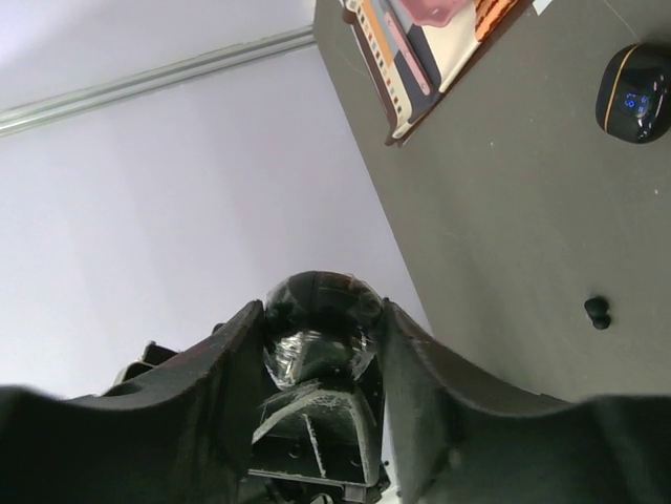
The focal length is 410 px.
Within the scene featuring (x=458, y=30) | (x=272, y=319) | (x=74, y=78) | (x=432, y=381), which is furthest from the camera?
(x=74, y=78)

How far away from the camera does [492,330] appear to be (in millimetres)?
550

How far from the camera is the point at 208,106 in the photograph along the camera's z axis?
84.1 centimetres

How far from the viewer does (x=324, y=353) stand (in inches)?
5.23

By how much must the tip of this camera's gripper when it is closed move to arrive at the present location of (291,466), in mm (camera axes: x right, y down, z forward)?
(-17, 81, 46)

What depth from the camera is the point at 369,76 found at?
637mm

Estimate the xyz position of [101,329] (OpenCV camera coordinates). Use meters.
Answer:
(-0.441, 0.139, 0.768)

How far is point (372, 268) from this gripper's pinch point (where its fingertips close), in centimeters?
69.8

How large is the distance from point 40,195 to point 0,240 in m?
0.109

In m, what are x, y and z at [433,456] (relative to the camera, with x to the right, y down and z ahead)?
(0.018, 0.037, 0.076)

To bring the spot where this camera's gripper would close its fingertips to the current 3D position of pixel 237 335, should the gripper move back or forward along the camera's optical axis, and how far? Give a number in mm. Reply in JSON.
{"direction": "back", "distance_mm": 44}

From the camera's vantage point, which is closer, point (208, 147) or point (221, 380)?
point (221, 380)

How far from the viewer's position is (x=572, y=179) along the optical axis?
326 millimetres

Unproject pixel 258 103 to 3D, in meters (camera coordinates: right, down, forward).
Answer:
(-0.160, -0.317, 0.854)

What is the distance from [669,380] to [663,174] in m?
0.160

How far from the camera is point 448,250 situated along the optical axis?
59.3 centimetres

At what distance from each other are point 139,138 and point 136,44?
171 millimetres

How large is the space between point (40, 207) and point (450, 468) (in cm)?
93.4

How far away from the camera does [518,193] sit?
398 mm

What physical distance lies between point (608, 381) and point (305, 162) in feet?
2.131

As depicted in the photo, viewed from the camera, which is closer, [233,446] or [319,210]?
[233,446]

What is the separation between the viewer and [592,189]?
1.019 ft

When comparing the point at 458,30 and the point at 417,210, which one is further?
the point at 417,210

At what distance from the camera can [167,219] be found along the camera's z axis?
80.6cm

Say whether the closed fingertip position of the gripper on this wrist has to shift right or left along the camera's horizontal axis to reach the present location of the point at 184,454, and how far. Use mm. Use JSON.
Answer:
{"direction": "left", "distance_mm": 19}

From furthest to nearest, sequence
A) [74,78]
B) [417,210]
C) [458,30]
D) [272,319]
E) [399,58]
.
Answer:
[74,78]
[417,210]
[399,58]
[458,30]
[272,319]

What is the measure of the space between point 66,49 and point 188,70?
211 millimetres
